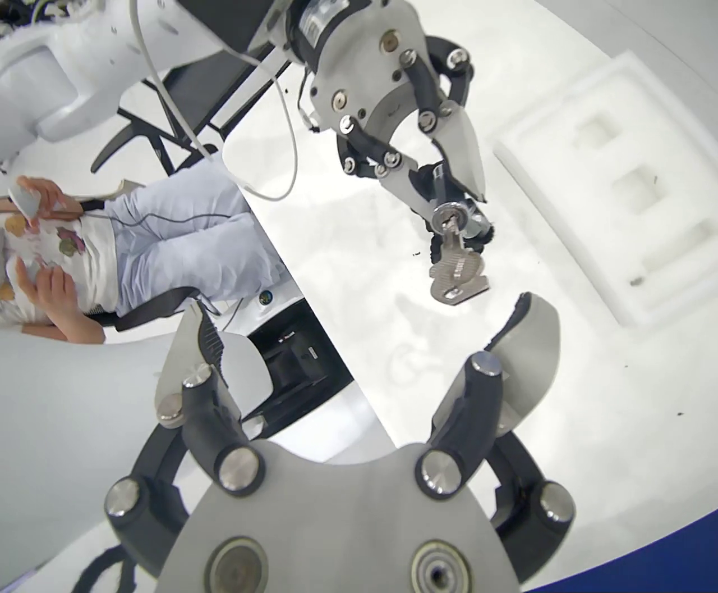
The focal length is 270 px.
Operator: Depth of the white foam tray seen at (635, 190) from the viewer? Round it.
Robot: 31 cm
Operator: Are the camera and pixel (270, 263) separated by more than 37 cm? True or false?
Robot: True
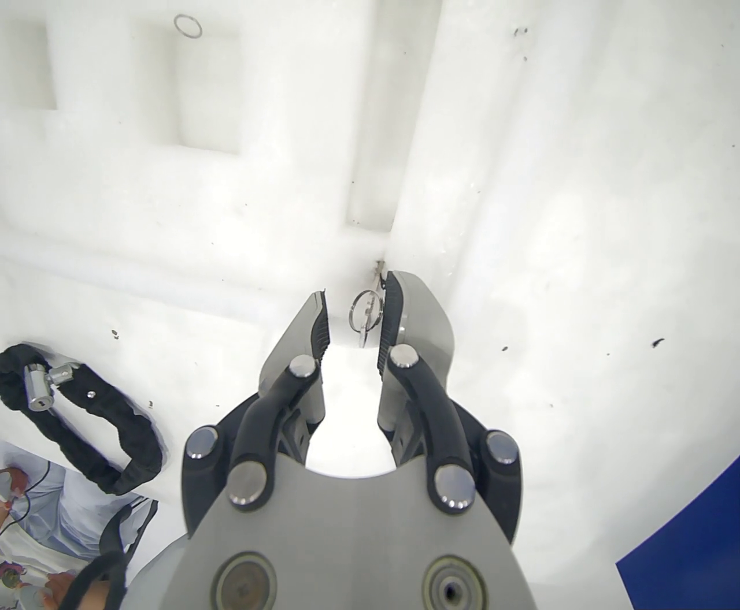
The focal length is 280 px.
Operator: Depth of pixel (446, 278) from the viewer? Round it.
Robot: 15 cm
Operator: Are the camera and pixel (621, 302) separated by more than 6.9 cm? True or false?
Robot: True
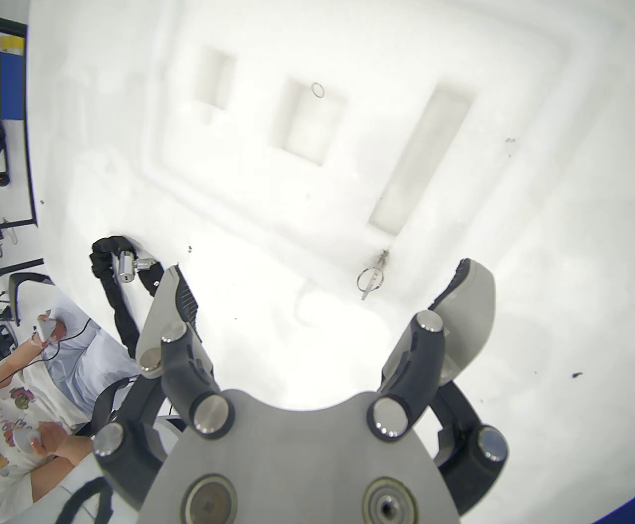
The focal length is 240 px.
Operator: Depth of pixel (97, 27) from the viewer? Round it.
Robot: 27 cm
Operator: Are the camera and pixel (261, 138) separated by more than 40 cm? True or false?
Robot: False
